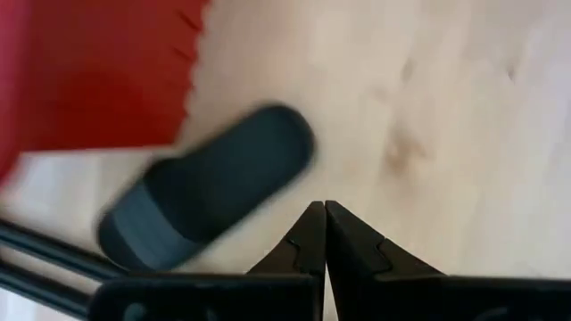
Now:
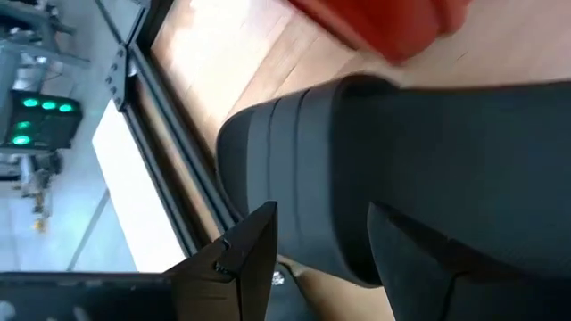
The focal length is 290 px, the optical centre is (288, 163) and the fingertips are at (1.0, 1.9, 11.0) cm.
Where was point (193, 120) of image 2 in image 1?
[63, 241]
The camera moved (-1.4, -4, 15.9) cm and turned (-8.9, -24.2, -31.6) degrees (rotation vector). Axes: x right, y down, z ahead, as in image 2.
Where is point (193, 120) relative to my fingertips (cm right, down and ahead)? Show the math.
Match in image 1: (63, 241)
Lens distortion: small, but the point shifts too little to triangulate reliably
Estimated depth ~ 28.5 cm
Right of the camera = (x - centre x) * depth / focal length = (193 - 288) * 28.5 / 290 = -9.3 cm
Down from the camera = (y - centre y) * depth / focal length = (120 - 163) * 28.5 / 290 = -4.2 cm
Offset = (right, down, depth) - fingertips = (-9.3, -4.2, 28.5) - (1.0, 1.9, 11.0) = (-10.3, -6.1, 17.5) cm
Would closing now pinch that exact spot? no
